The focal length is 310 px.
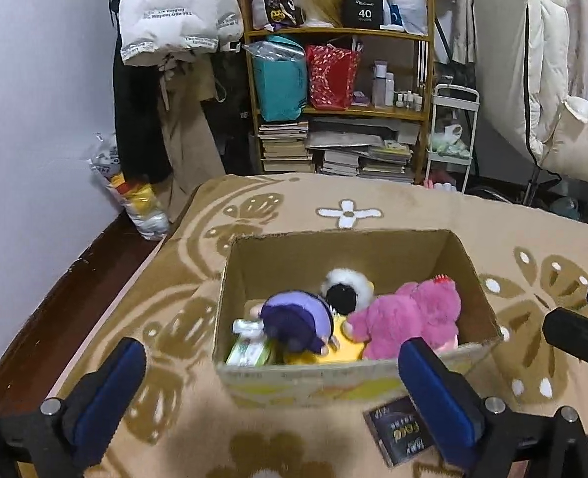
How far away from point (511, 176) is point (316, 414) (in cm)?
168.1

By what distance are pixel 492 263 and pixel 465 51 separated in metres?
1.078

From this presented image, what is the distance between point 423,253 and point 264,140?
0.981m

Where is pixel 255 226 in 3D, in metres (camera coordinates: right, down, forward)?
(-0.066, -0.021, 0.531)

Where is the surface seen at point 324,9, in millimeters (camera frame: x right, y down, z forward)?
(130, -859, 909)

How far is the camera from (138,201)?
3.620 ft

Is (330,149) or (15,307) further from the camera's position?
(330,149)

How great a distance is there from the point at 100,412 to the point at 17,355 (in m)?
1.136

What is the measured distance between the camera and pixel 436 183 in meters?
1.264

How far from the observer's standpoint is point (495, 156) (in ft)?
4.281

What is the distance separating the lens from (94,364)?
1.030 ft

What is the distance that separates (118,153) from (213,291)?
2.829 ft

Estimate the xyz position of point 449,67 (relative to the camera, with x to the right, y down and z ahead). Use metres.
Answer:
(0.603, -0.655, 0.934)

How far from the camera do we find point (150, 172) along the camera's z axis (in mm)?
1039

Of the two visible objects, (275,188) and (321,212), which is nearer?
(321,212)

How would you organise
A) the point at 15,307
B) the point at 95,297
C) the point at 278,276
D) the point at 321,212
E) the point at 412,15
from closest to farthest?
the point at 278,276
the point at 321,212
the point at 15,307
the point at 412,15
the point at 95,297

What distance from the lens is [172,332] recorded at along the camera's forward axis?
14.08 inches

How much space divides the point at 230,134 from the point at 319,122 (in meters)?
0.378

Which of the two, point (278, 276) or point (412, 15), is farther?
point (412, 15)

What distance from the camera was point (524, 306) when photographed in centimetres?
35.7

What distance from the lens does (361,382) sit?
0.774 ft

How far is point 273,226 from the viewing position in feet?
1.699

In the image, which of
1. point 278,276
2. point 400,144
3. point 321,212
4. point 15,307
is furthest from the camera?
point 400,144
